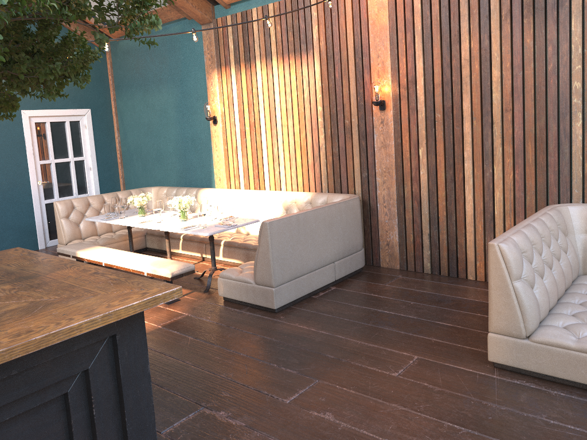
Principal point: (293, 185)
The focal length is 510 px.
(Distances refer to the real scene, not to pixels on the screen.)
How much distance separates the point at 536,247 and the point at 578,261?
89cm

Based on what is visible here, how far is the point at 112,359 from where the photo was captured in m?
2.23

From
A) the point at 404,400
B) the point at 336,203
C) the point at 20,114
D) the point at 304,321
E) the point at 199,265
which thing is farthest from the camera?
the point at 20,114

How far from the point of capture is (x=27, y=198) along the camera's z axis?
26.1ft

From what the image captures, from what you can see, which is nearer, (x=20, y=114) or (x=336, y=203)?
(x=336, y=203)

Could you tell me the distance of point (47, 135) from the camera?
323 inches

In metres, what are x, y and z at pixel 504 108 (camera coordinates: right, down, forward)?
(1.98, -0.72, 4.75)

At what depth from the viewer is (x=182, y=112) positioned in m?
7.88

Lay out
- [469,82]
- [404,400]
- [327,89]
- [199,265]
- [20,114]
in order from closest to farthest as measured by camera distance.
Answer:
[404,400] < [469,82] < [327,89] < [199,265] < [20,114]

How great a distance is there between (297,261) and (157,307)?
147 centimetres

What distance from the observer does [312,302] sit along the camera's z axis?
4.84 metres

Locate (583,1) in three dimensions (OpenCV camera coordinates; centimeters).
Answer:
(246, -156, 429)

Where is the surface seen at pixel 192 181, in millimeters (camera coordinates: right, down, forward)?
(-1575, -70, 7939)

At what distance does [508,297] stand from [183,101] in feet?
19.3

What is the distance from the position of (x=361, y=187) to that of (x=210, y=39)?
3140mm

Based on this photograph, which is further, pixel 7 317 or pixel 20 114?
pixel 20 114

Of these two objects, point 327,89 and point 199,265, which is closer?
point 327,89

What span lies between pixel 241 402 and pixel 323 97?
12.7 ft

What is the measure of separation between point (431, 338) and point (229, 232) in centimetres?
362

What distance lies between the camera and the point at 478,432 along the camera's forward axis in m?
2.70

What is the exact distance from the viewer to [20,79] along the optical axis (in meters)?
2.78

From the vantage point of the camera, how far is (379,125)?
5.64 m

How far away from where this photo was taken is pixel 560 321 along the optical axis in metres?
3.32
